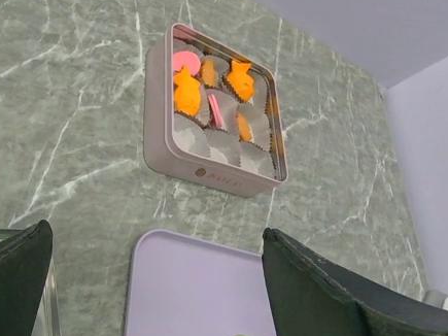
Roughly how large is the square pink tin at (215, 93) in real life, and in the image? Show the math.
Actual span: about 19.7 cm
Opposite edges: (215, 41), (215, 188)
Span in the image = 188 - 41 = 147 px
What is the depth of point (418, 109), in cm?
90.7
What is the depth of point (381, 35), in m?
0.826
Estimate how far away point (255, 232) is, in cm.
53.1
